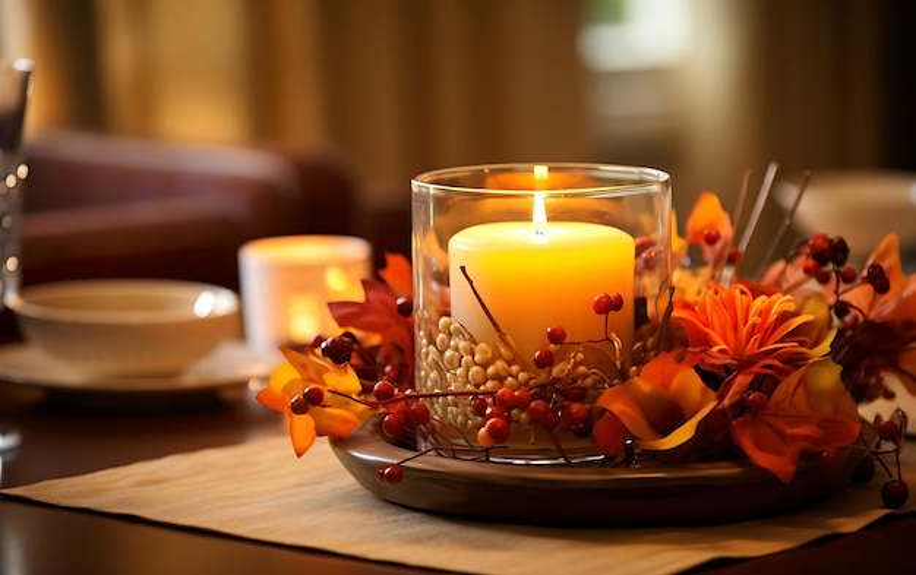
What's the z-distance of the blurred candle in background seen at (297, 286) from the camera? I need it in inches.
56.6 inches
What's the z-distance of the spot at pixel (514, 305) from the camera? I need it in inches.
40.8 inches
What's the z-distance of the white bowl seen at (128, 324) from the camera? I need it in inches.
51.6 inches
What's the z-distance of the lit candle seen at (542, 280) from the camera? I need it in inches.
40.8 inches
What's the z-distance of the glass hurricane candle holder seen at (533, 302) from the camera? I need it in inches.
40.8 inches
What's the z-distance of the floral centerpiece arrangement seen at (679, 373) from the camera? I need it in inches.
39.5 inches
